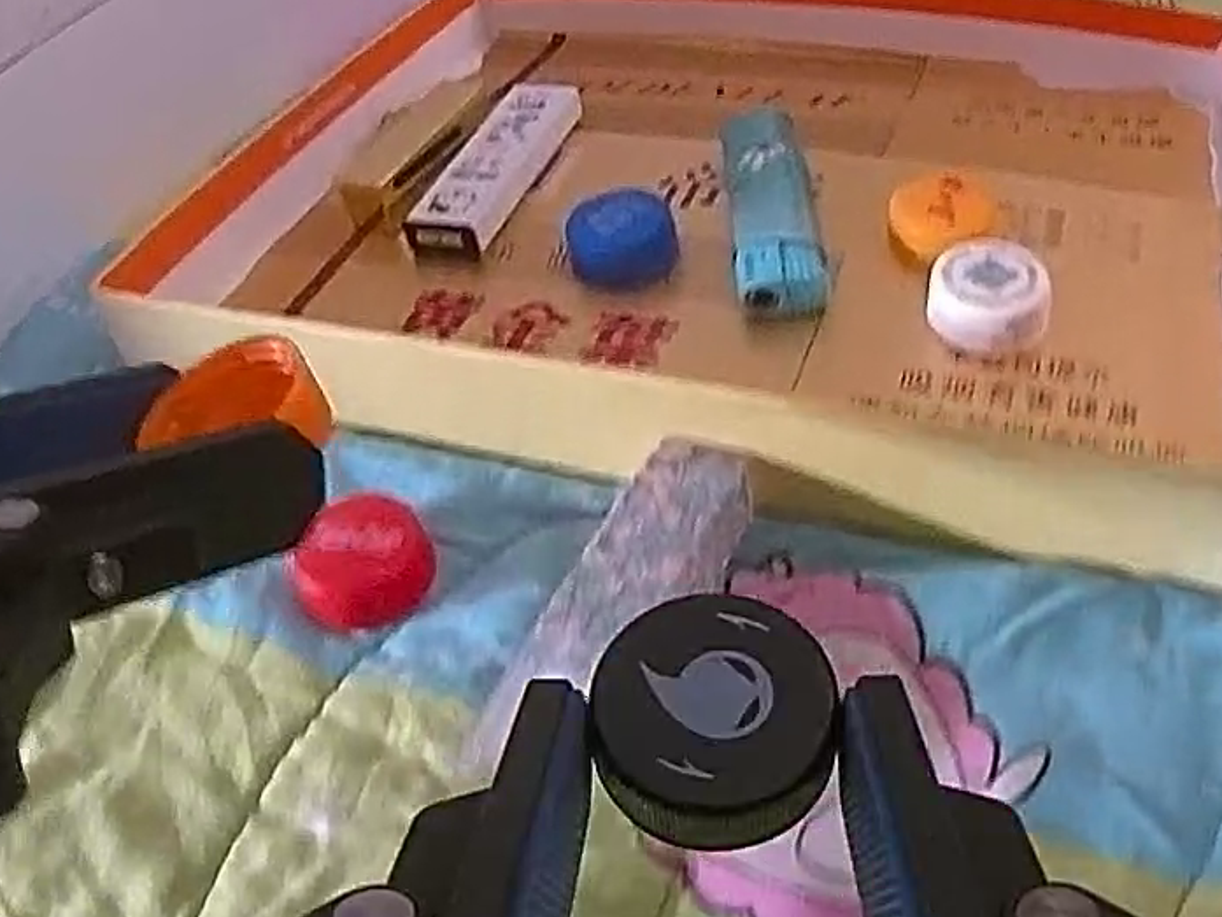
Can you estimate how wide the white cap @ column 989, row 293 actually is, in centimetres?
3.0 centimetres.

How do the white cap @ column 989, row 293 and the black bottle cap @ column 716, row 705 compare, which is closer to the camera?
The black bottle cap.

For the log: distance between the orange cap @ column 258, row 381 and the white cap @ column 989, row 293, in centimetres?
16.7 centimetres.

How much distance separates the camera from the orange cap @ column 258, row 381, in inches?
6.1 inches.

